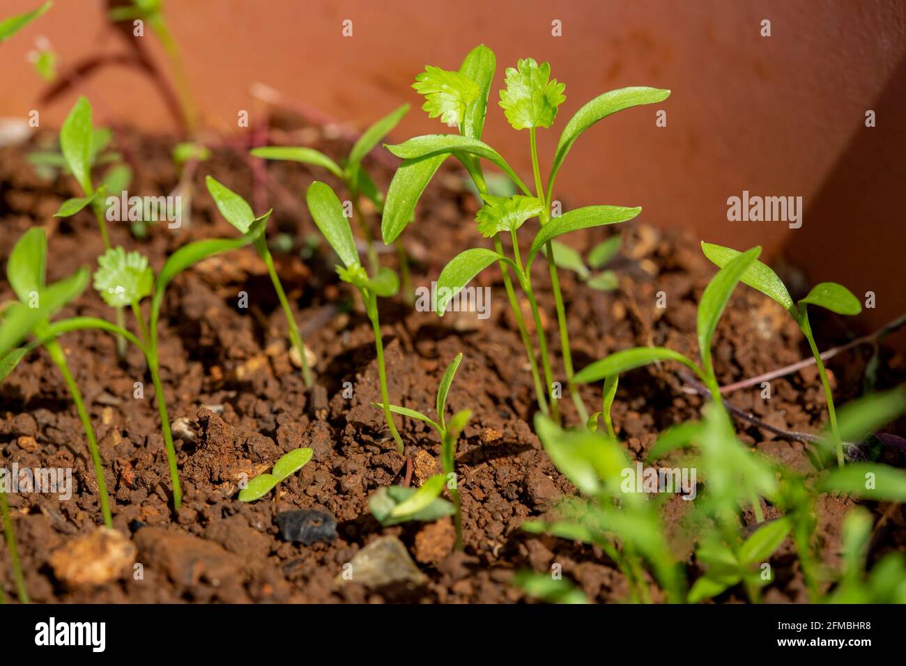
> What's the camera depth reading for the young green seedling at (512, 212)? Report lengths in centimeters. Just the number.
20.1
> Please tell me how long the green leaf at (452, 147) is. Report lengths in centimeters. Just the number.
2.3
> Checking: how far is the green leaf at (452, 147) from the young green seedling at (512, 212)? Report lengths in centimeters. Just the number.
1.5
